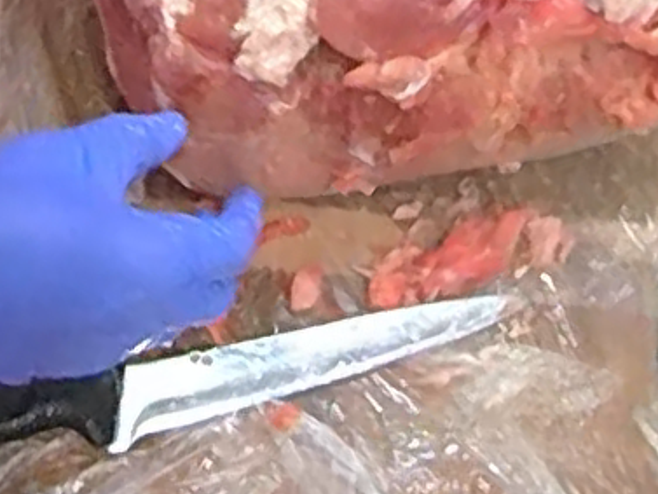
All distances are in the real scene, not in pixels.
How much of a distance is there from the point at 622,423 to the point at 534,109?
16.4cm

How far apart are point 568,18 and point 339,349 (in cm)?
19.7

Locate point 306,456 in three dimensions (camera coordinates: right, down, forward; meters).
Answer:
(-0.011, 0.100, 0.494)

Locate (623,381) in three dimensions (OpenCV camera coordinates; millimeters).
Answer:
(142, 65, 517)

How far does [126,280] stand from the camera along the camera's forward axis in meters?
0.367

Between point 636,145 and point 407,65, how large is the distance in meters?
0.194

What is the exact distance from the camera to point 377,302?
20.25 inches

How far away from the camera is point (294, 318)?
1.688ft

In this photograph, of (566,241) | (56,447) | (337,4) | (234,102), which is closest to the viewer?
(337,4)

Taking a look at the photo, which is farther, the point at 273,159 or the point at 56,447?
the point at 56,447

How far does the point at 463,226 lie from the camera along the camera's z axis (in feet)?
1.734

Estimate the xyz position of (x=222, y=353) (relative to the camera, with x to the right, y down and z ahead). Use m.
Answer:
(-0.052, 0.052, 0.499)

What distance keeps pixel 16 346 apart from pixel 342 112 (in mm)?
163

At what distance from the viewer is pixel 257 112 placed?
1.398 ft

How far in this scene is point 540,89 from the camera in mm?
446

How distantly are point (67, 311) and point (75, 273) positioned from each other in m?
0.014

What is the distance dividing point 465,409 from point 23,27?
12.12 inches

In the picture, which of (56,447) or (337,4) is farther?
(56,447)

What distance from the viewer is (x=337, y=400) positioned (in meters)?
0.508

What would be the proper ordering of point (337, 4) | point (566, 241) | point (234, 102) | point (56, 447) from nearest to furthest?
point (337, 4) < point (234, 102) < point (56, 447) < point (566, 241)

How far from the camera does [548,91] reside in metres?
0.446

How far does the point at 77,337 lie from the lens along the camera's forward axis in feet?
1.208

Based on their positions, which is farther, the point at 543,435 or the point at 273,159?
the point at 543,435
